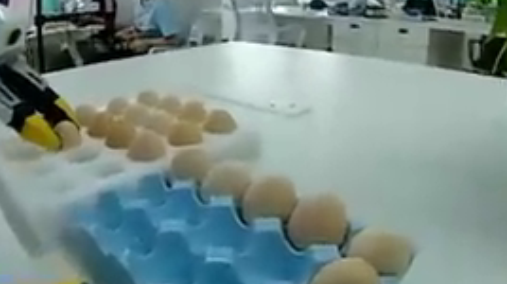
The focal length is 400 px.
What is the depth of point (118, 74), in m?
0.915
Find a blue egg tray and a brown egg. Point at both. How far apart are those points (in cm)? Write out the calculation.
Blue egg tray: pixel (173, 250), depth ~ 24.4 cm
Brown egg: pixel (320, 216), depth ~ 26.2 cm
Difference across the image ~ 10.2 cm
Depth difference = 26.2 - 24.4 = 1.8 cm
Distance = sqrt(difference across the image**2 + depth difference**2) = sqrt(10.2**2 + 1.8**2) = 10.4 cm
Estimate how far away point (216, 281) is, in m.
0.219
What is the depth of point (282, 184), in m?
0.296
